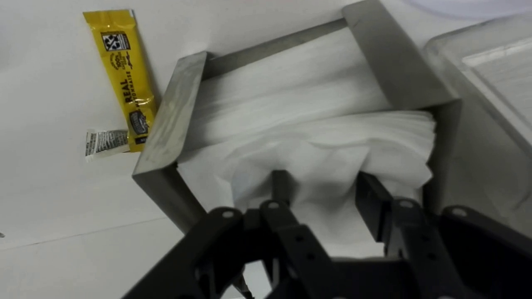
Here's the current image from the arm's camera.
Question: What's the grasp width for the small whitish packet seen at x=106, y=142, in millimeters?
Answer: That'd be about 32 mm.

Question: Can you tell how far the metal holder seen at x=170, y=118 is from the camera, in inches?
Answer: About 6.4 in from the camera.

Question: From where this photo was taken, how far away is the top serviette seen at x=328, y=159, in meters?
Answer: It's roughly 0.147 m from the lens.

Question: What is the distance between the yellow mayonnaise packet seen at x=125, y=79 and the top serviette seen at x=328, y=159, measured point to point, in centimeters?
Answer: Roughly 15.7 cm in a straight line.

